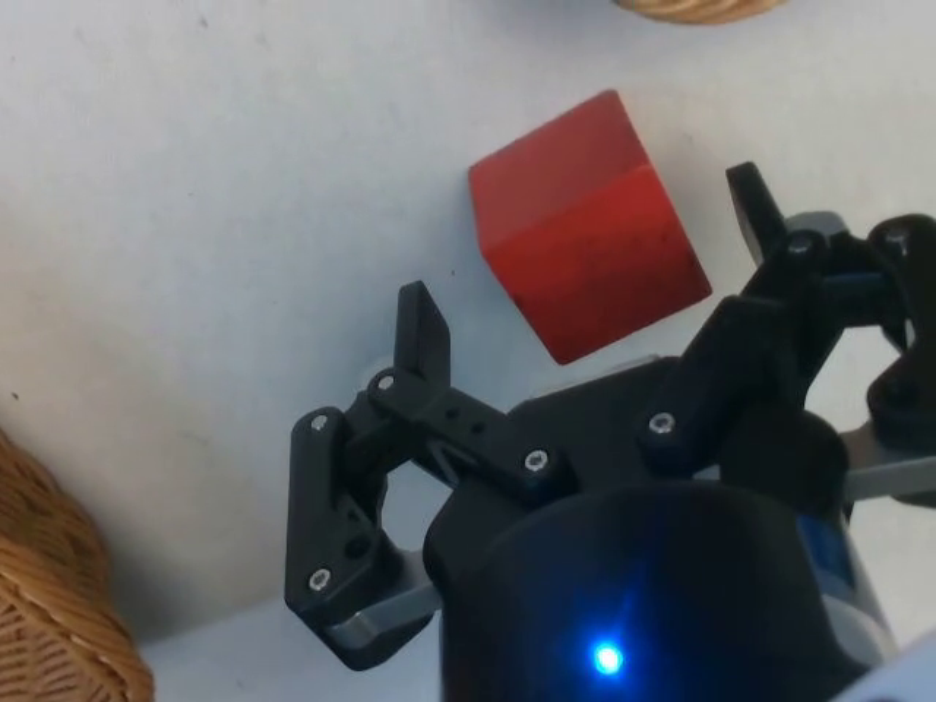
[INFO] grip width for the cube: 4.8 cm
